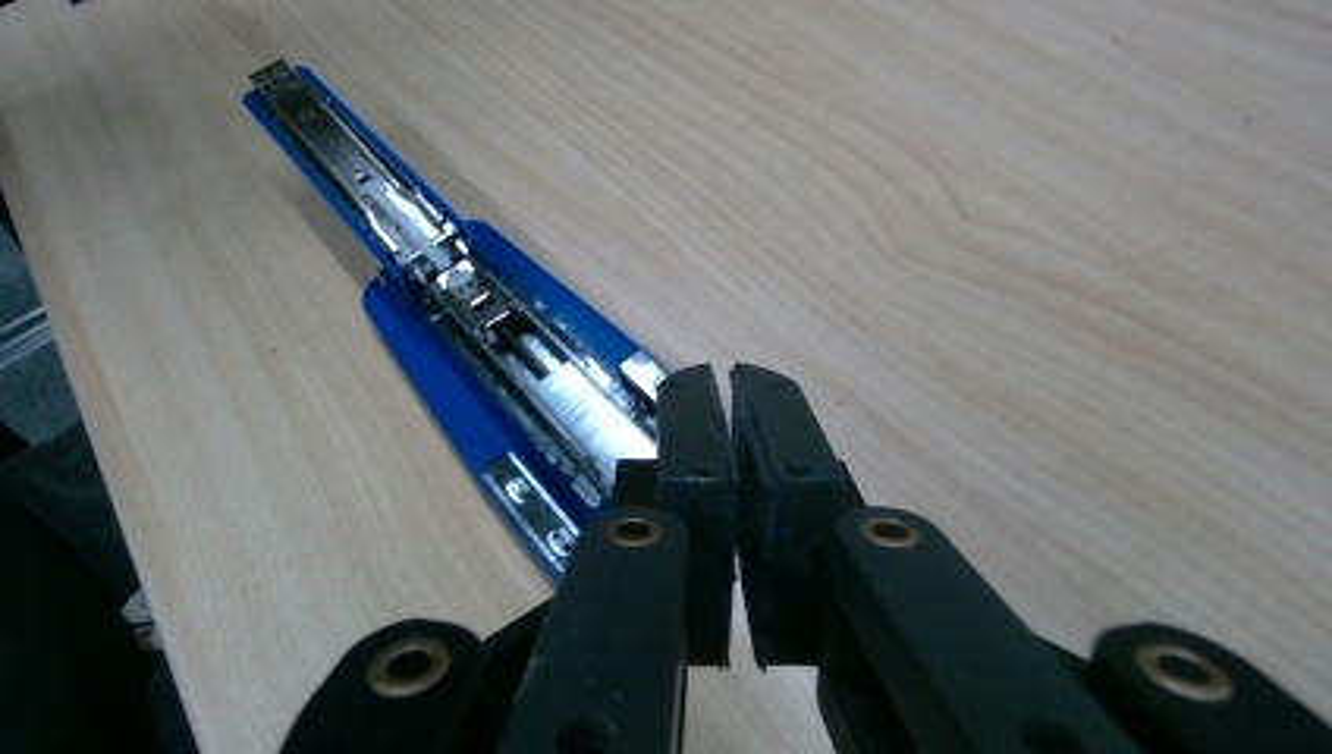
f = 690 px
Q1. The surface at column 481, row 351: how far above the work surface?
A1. It's 2.8 centimeters up.

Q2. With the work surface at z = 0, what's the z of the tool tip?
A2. I'd estimate 6.7 centimeters.

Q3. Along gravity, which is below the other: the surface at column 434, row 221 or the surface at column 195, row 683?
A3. It's the surface at column 195, row 683.

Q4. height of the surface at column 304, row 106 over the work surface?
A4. Its height is 3.7 centimeters.

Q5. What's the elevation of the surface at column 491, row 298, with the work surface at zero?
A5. It's 3.0 centimeters up.

